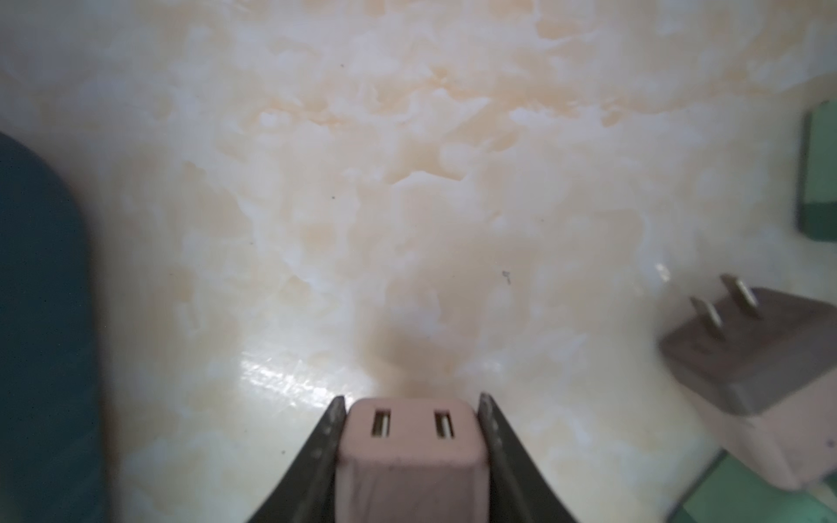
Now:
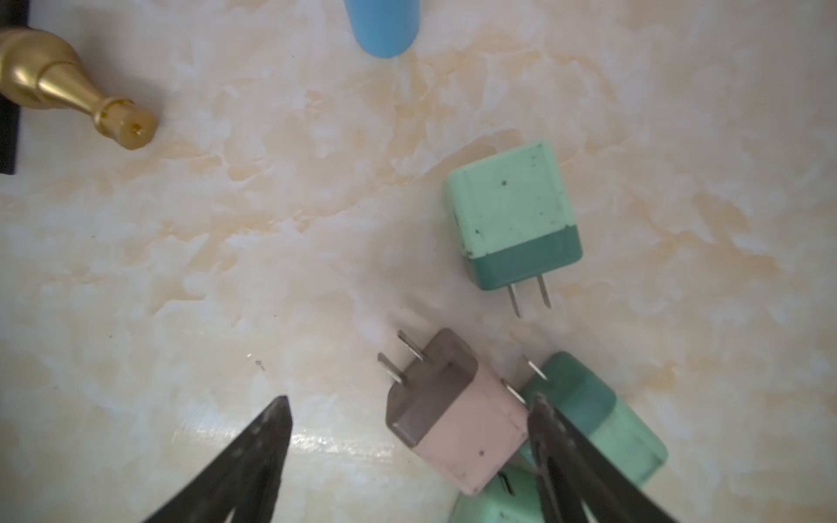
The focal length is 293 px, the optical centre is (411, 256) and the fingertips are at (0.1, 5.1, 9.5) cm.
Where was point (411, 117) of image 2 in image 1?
[793, 12]
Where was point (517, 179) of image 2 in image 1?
out of view
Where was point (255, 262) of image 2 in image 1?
[536, 149]
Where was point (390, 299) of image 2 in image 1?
[687, 236]
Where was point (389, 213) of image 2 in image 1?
[722, 129]
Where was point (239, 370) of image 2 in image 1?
[479, 277]
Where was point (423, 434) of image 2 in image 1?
[768, 404]
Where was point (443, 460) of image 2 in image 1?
[781, 441]
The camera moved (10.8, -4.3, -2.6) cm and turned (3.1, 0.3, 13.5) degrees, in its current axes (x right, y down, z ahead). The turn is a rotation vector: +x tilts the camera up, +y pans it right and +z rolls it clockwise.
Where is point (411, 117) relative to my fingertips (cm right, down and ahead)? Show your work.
Match in image 1: (793, 12)
Lens distortion: small
Corrected for the turn = (793, 12) rotated by (-3.1, -0.3, -13.5) degrees = (709, -37)
Disparity in x = 709 - 411 = 298 px
Pixels from centre = 709 - 411 = 298 px
Depth = (focal length * move right - pixels from centre * move ahead) / disparity = (293 * 10.8 - 298 * (-2.6)) / 298 = (3164.4 - (-774.8)) / 298 = 3939.2 / 298 = 13.2 cm
Right of the camera: about 0.0 cm
Down from the camera: about -5.9 cm
From the fingertips = (right, down, depth) - fingertips = (0.0, -5.9, 13.2) - (0.1, 5.1, 9.5) = (-0.1, -11.0, 3.7) cm
If I closed now, would that point be between the fingertips? no
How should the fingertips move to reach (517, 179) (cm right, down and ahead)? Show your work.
Match in image 1: out of view, so can't triangulate
Depth: about 10.6 cm
Right of the camera: about 3.8 cm
Down from the camera: about -2.6 cm
From the fingertips = (right, down, depth) - fingertips = (3.8, -2.6, 10.6) - (0.1, 5.1, 9.5) = (3.7, -7.7, 1.1) cm
If I closed now, would that point be between the fingertips? no
